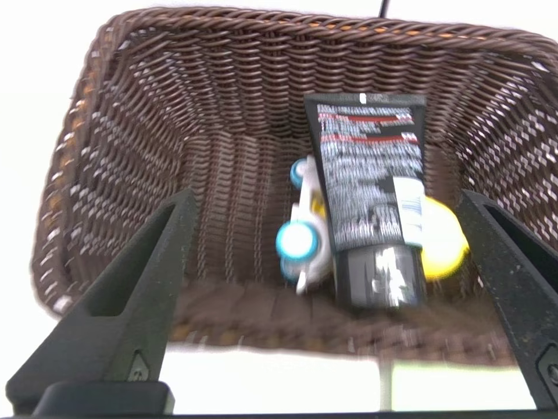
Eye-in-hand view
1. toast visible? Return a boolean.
false
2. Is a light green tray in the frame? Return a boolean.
false
